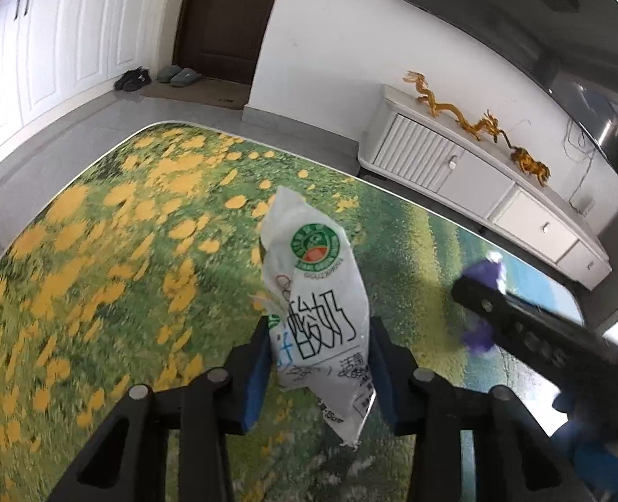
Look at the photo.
<question>Of pixel (108, 365) and pixel (486, 292), which is a longer way from the camera? Reply in plain English.</question>
<answer>Pixel (486, 292) sits farther back.</answer>
<question>which one closer to camera, pixel (281, 316) or pixel (229, 240)? Reply in plain English.</question>
<answer>That would be pixel (281, 316).</answer>
<question>From the camera, how far is pixel (381, 434), in centimeters? Reply in plain English.</question>
<answer>I'd estimate 10.7 cm.</answer>
<question>farther from camera: pixel (324, 147) than pixel (438, 157)?</question>
<answer>yes</answer>
<question>How long would a straight line from pixel (381, 434) to pixel (108, 365) be, in centimeters? Reply in plain English.</question>
<answer>Roughly 13.5 cm.</answer>
